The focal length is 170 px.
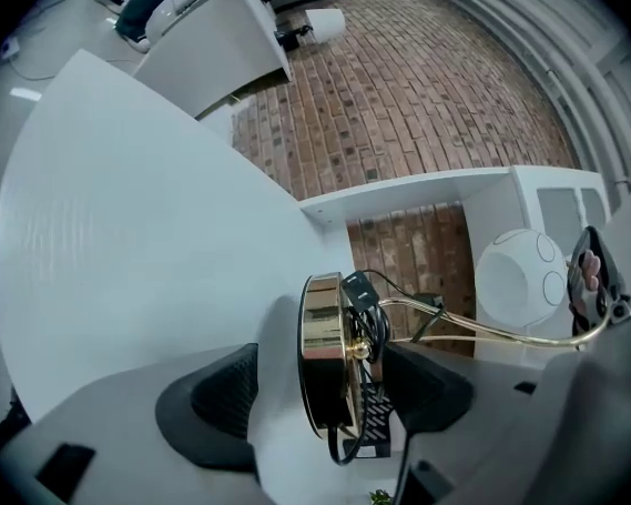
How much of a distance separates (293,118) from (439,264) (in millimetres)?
923

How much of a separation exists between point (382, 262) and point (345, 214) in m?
0.251

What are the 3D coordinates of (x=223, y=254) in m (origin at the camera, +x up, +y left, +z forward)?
(-0.001, 0.083, 0.141)

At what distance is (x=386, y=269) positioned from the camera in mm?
610

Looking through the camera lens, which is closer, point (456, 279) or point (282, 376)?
point (282, 376)

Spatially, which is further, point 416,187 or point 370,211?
point 370,211

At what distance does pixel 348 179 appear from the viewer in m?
0.638

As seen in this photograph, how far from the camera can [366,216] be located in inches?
23.08

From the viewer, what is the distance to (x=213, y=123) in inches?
27.58

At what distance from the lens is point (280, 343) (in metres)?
0.193

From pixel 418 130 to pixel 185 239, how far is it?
863 mm

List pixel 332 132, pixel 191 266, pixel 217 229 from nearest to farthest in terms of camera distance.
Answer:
pixel 191 266, pixel 217 229, pixel 332 132

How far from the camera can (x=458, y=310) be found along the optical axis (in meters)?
0.533

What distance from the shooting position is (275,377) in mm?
166

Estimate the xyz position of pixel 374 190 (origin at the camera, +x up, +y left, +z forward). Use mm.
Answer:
(134, -124, 337)

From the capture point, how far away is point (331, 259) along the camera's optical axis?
57.0cm

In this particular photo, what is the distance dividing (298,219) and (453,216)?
60.0 centimetres

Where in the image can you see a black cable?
(341, 456)
